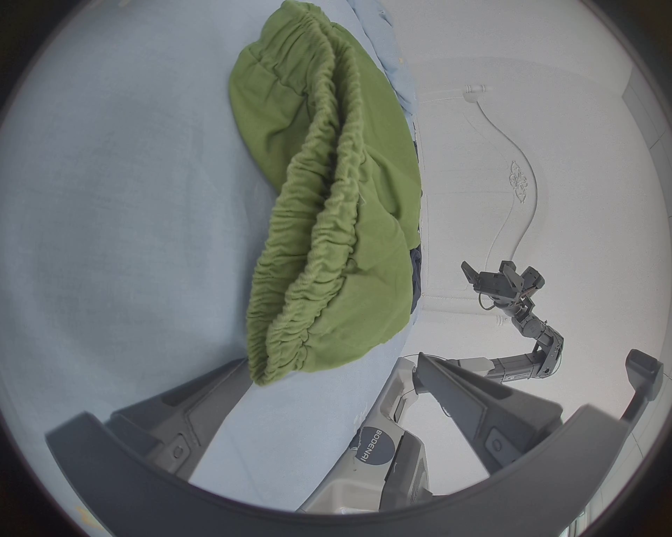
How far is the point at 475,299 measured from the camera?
75.5 centimetres

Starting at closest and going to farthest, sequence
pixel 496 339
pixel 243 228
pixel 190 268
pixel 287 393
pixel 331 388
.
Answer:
pixel 190 268
pixel 243 228
pixel 287 393
pixel 331 388
pixel 496 339

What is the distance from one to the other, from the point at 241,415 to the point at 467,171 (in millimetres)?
1156

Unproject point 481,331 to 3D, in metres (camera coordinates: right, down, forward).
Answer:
(0.691, 0.296, 0.694)

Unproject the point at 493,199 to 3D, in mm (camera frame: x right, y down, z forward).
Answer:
(776, -343, 687)

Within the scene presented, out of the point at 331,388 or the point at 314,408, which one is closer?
the point at 314,408

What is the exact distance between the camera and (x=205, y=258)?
0.065 m

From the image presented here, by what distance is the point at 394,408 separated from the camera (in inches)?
14.02

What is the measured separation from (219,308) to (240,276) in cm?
1.8

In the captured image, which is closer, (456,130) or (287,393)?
(287,393)

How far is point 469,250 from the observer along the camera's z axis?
2.517 ft

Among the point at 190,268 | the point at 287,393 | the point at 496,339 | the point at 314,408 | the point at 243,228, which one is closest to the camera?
the point at 190,268

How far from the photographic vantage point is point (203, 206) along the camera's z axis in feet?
0.206

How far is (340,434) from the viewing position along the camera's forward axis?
175 mm

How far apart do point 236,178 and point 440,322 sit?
0.990 metres

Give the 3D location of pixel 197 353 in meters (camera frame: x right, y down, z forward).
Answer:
(-0.058, 0.035, 0.060)

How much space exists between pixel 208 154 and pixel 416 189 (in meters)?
0.212

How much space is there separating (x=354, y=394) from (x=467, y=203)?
97.5 cm

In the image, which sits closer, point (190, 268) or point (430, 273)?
point (190, 268)

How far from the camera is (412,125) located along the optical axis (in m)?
0.787

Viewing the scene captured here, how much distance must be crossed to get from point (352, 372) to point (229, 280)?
185 millimetres

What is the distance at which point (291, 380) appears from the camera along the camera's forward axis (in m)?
0.109

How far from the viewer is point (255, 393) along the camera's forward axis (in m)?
0.084
